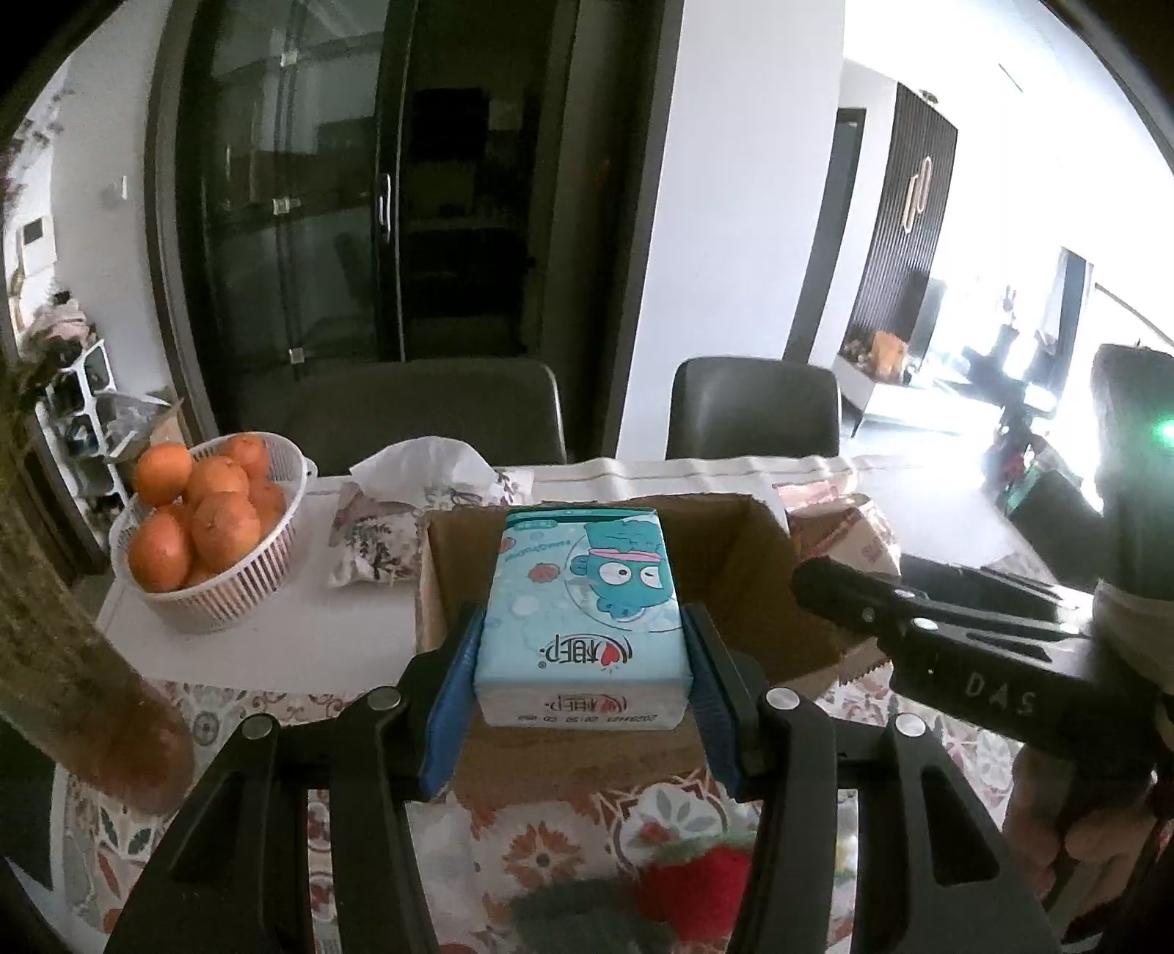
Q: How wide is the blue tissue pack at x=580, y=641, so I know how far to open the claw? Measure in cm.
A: About 4.8 cm, judging by the image.
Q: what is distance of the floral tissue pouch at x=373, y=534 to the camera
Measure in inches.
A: 14.8 in.
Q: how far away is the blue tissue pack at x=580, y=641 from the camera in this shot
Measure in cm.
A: Around 10.1 cm.
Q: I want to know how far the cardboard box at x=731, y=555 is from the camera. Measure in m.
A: It's roughly 0.342 m from the lens.
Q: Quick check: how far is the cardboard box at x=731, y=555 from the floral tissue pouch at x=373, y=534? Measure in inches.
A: Roughly 12.2 in in a straight line.
